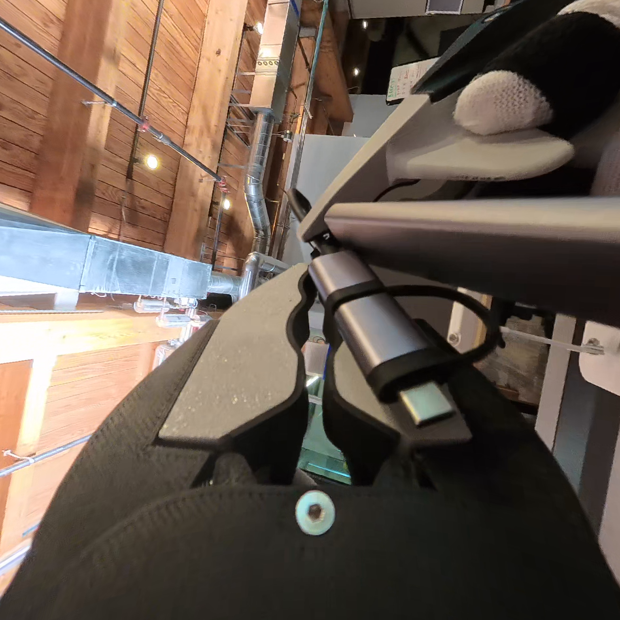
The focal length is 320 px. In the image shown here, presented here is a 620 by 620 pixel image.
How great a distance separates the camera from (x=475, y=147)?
9.2 cm

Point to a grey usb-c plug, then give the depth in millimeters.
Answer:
[373,327], 74 millimeters

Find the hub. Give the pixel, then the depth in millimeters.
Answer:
(513,232), 50 millimeters

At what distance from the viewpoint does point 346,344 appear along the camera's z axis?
83 millimetres

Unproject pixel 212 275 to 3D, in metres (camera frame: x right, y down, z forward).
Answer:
(-0.897, -0.326, 2.969)

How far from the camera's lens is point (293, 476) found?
0.814ft

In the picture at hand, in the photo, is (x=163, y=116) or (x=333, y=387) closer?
(x=333, y=387)

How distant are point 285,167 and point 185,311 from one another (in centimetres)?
284.6

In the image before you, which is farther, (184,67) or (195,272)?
(184,67)

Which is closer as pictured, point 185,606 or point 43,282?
point 185,606

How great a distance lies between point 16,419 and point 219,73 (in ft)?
11.308

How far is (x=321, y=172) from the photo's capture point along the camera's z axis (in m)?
4.826

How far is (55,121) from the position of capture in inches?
82.20

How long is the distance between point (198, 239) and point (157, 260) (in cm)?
120.2

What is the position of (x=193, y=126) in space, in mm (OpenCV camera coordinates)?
(-1206, -1917, 3245)

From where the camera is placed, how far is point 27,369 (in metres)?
2.141

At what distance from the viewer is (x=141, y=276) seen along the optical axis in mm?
2094

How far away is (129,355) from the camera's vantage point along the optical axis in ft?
10.719

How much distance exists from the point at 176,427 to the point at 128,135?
3.414 meters
